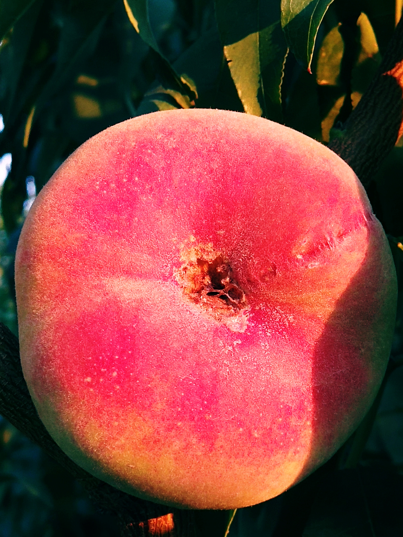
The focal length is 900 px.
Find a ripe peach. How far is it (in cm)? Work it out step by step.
Pixel: (203, 305)
Endpoints: (203, 109), (203, 507)
Apparent size = 507 - 109 = 398 px
Physical size ≈ 7.1 cm
Depth = focal length × physical size / apparent size = 900 × 7.1 / 398 = 16.1 cm
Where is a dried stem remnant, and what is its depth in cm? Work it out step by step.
Pixel: (210, 282)
Endpoints: (184, 249), (236, 315)
Apparent size = √((236 - 184)² + (315 - 249)²) = 84 px
Physical size ≈ 1.5 cm
Depth = focal length × physical size / apparent size = 900 × 1.5 / 84 = 16.1 cm
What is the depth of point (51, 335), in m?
0.16
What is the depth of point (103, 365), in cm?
15.2
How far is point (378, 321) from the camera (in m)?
0.17
